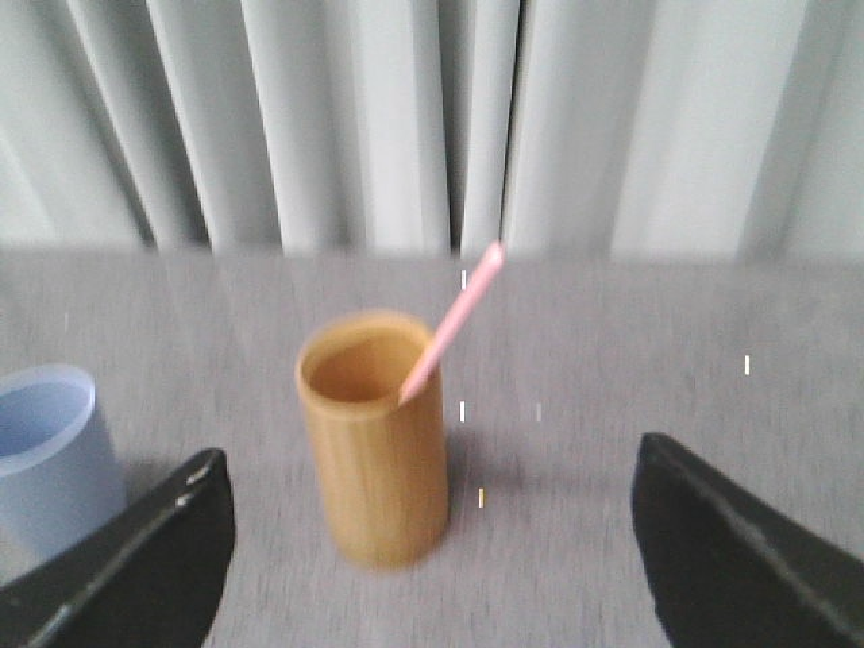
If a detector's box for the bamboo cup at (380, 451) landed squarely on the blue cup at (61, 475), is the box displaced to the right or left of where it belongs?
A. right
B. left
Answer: B. left
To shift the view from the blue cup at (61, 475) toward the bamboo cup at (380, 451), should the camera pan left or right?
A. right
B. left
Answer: A. right
